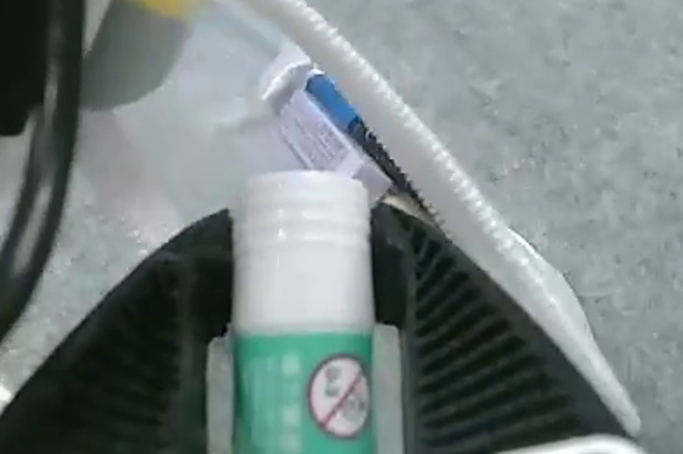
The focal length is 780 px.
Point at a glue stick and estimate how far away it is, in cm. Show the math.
Pixel: (300, 373)
Endpoints: (233, 358), (373, 358)
Span in the image = 373 - 233 = 140 px
Physical span ≈ 2.1 cm
Depth = focal length × physical span / span in the image = 780 × 2.1 / 140 = 11.7 cm
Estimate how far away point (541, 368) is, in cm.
9.4
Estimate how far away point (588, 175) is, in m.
0.331
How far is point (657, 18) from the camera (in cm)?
37.6
